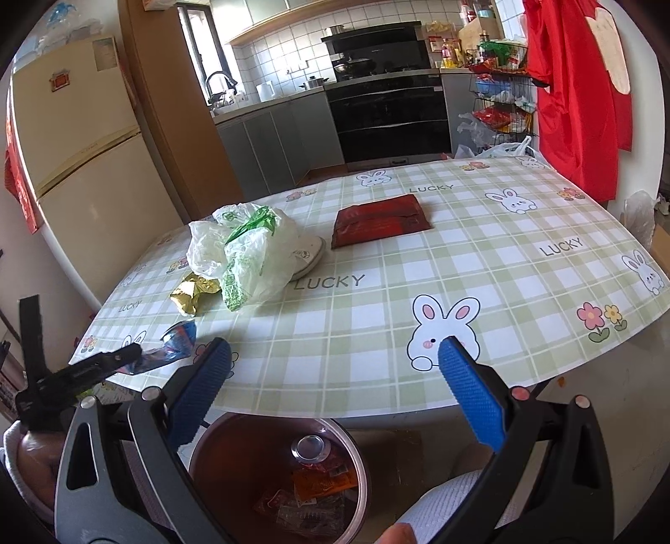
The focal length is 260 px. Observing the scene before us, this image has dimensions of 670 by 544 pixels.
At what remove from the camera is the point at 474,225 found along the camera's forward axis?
35.3 cm

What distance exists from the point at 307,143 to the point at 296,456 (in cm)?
221.6

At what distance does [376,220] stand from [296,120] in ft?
6.458

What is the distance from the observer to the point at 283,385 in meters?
0.233

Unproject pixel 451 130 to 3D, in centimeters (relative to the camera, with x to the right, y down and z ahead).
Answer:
(89.7, -106.6, 165.3)

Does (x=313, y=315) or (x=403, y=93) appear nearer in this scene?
(x=313, y=315)

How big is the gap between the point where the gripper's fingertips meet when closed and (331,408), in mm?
114

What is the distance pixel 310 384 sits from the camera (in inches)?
8.97

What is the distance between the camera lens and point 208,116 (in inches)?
35.73

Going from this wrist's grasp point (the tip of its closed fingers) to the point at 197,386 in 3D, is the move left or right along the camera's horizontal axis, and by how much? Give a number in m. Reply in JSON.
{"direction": "left", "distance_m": 0.053}

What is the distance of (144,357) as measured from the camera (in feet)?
0.717

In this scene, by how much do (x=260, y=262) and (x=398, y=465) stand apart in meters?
0.514

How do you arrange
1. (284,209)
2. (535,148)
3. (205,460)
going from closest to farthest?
(205,460) → (284,209) → (535,148)

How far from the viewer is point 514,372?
176 mm

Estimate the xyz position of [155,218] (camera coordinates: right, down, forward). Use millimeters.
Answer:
(-658, -182, 761)

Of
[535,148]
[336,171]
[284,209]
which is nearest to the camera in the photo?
[284,209]

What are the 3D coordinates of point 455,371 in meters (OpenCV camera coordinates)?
(0.050, 0.043, 0.093)

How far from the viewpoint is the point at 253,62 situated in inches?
79.25

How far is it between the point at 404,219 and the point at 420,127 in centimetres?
180.6

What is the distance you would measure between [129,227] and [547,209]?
1118mm

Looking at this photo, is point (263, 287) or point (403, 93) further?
point (403, 93)

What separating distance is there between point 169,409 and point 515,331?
276 mm

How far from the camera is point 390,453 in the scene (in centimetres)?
45.5

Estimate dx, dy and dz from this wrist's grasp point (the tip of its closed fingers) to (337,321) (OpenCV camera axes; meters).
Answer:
(0.001, 0.023, 0.154)

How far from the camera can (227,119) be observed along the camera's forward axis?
1.139m

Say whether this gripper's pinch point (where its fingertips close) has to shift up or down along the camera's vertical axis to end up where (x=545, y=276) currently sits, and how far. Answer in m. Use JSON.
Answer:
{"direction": "up", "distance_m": 0.026}

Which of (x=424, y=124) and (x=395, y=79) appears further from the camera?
(x=424, y=124)
